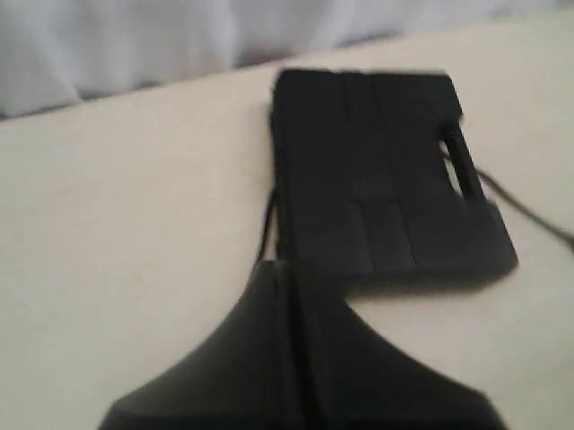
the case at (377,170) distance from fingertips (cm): 32.8
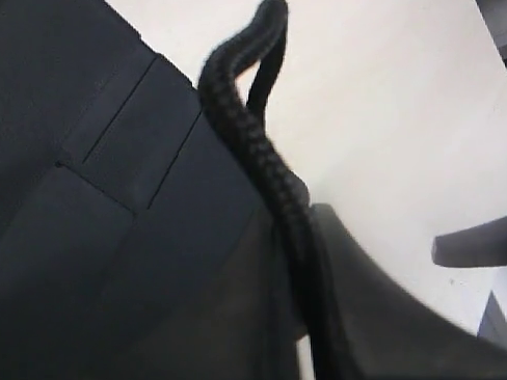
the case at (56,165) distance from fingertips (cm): 15.0
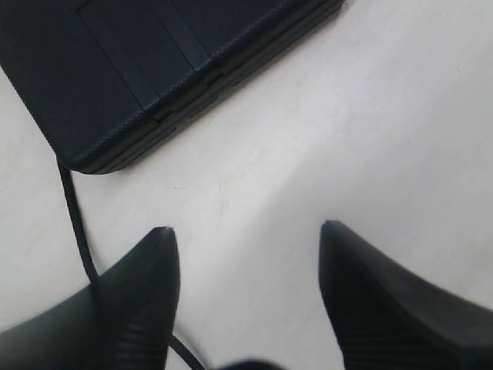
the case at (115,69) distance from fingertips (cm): 15.5
